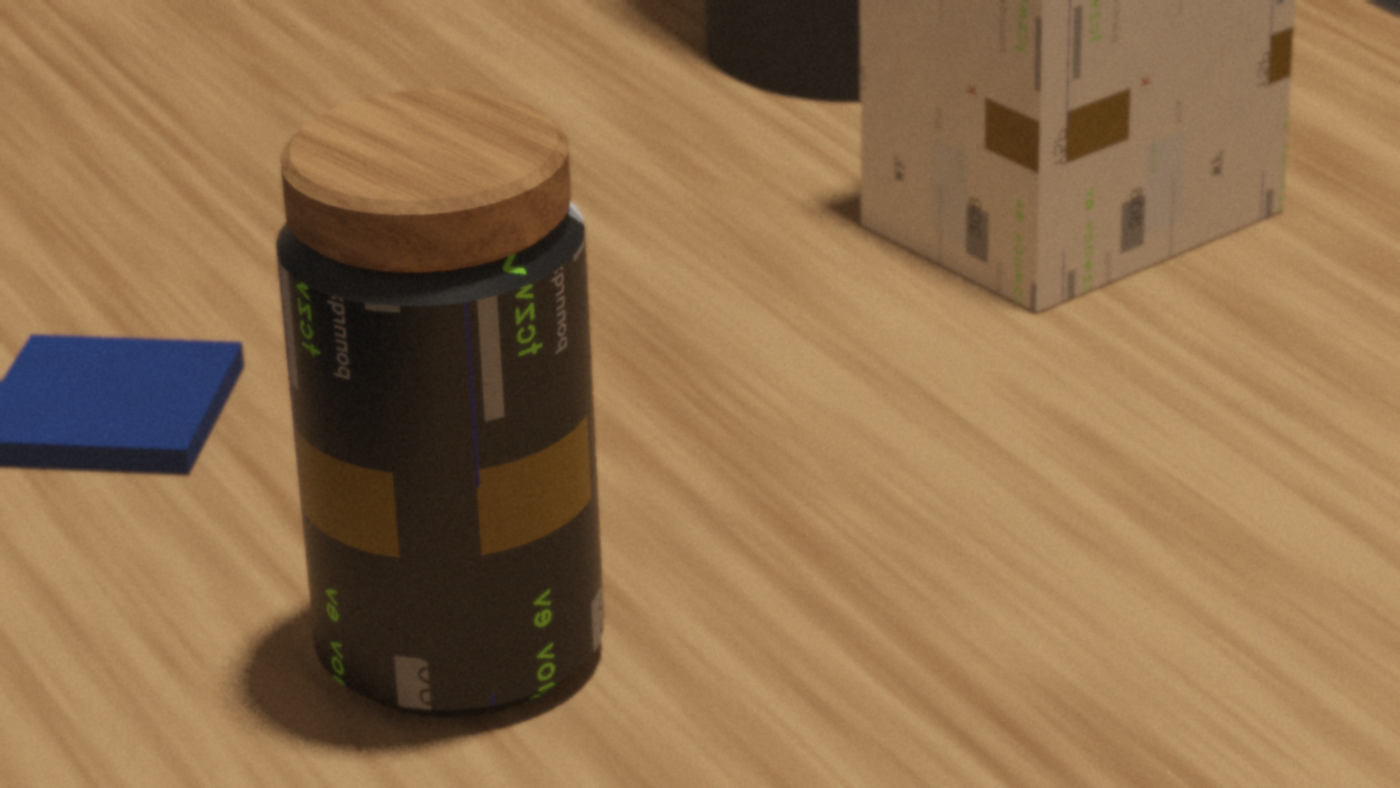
What's farther from the viewpoint: the tile at (114,402) or the jar at (442,399)?
When the tile at (114,402) and the jar at (442,399) are compared by camera distance, the farther is the tile.
Determine the distance from the spot at (773,75) to the jar at (442,399). I need it in centimeters.
The distance of the spot at (773,75) from the jar at (442,399) is about 33.0 cm.
Depth order question: does the spot at (773,75) come after the spot at (550,369) going away from the camera? Answer yes or no.
Yes
Can you estimate how far the spot at (755,35) is from the tile at (114,402), in centimeters?
The real-world distance between the tile at (114,402) and the spot at (755,35) is approximately 24.3 cm.
Camera-to-spot at (1302,41) range, in centimeters?
From where the picture was taken, the spot at (1302,41) is about 100.4 cm away.
40 cm — is the spot at (553,133) closer than that to the camera? Answer yes or no.
No
What's the as-the-crow-flies distance from the spot at (469,639) to the spot at (1302,41), in centimeters?
In the real scene, the spot at (469,639) and the spot at (1302,41) are separated by 40.7 cm, point to point.
